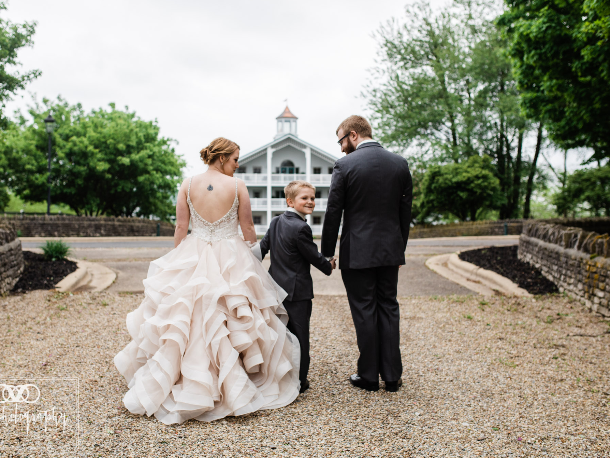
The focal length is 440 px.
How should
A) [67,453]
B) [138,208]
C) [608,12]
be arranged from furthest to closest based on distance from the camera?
[138,208]
[608,12]
[67,453]

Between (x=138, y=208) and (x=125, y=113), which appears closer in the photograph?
(x=125, y=113)

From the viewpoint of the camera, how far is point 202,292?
306 centimetres

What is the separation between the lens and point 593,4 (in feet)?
20.0

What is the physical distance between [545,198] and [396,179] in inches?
1516

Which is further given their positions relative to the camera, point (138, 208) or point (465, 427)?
point (138, 208)

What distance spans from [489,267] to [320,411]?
6934 millimetres

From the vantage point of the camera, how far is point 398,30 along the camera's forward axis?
26280 millimetres

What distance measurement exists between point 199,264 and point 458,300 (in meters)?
4.88

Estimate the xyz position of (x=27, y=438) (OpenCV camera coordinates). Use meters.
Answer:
(-1.71, 1.29, 2.66)

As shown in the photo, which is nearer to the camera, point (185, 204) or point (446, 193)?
point (185, 204)

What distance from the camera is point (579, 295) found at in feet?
21.7

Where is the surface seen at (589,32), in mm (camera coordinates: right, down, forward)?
(4488, -3093, 7121)

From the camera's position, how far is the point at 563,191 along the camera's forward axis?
2388 cm

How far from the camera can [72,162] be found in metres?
25.5

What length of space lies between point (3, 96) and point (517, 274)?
23.2 m

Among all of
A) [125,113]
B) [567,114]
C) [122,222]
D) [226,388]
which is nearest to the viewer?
[226,388]

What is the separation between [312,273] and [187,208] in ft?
19.9

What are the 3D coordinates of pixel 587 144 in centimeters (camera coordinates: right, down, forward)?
(688, -204, 1098)

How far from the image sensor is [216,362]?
9.90 feet

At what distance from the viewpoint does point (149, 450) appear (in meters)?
2.53

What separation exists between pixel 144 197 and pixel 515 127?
23741mm

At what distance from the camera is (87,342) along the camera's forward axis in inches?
183
